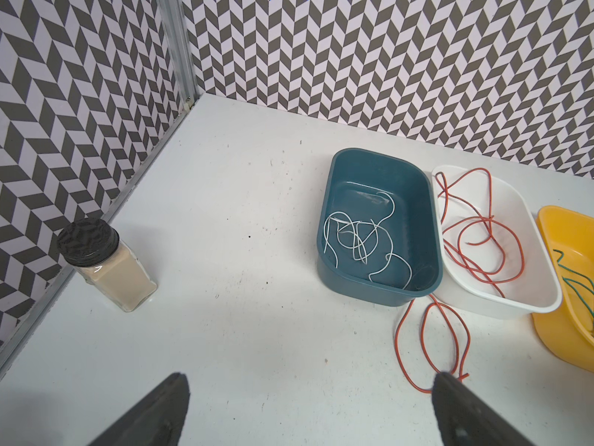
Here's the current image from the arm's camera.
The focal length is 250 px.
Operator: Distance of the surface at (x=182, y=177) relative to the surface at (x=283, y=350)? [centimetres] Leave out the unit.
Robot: 32.9
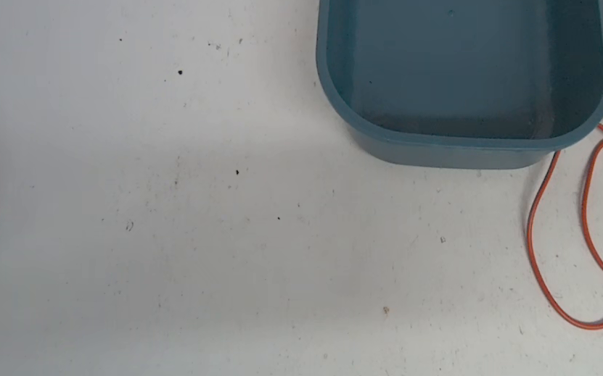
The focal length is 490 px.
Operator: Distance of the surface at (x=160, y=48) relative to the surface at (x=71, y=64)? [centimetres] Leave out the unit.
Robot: 5.9
